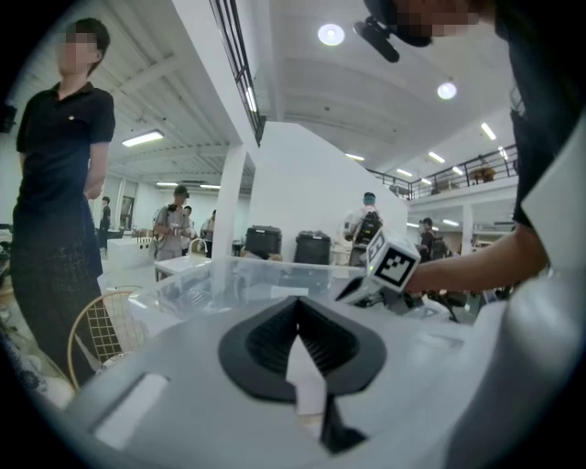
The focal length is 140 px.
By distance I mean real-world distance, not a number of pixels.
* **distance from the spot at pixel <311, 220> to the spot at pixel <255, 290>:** 2.56 m
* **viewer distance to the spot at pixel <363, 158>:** 7.20 m
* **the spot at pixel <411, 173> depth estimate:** 6.82 m
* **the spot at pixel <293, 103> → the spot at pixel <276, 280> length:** 6.48 m
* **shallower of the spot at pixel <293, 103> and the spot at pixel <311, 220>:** the spot at pixel <311, 220>
